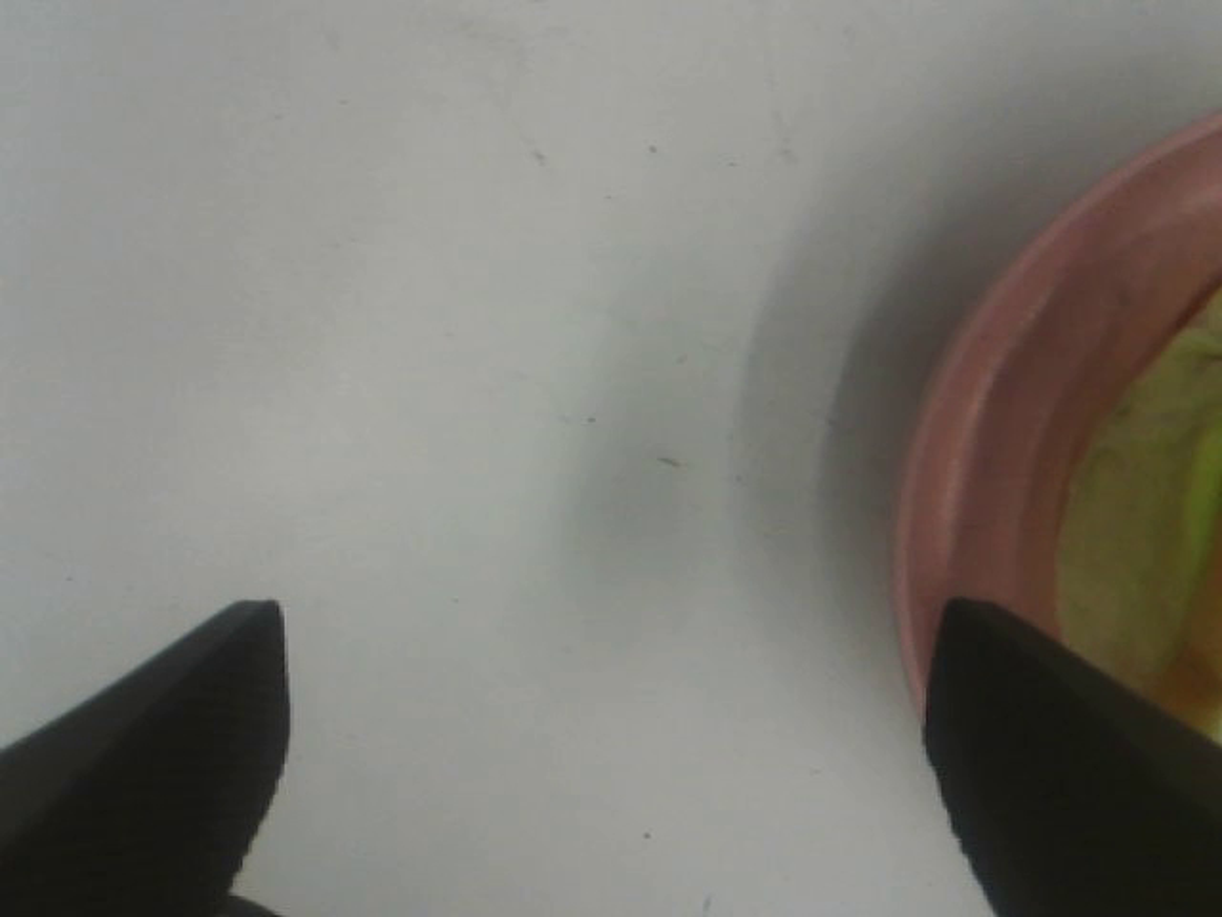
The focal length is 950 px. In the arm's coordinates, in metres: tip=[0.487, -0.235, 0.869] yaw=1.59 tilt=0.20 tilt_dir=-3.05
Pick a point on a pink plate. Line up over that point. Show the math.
Pink plate: pixel (1096, 295)
Spot straight below the gripper: (607, 464)
Gap right in the image ~ 0.115 m
Gap up in the image ~ 0.044 m
Image right, in the arm's axes = (cos(yaw), sin(yaw)) = (cos(1.59), sin(1.59)) = (-0.019, 1.000)
Image up, in the arm's axes = (-sin(yaw), cos(yaw)) = (-1.000, -0.019)
Move = gap right * image right + gap up * image up = 0.115 * (-0.019, 1.000) + 0.044 * (-1.000, -0.019) = (-0.046, 0.114) m
Goal = tip + move = (0.487, -0.235) + (-0.046, 0.114) = (0.441, -0.121) m
Distance to move = sqrt((-0.046)**2 + 0.114**2) = 0.123 m
Lined up already (within 0.02 m)? 0.123 >= 0.02, so no
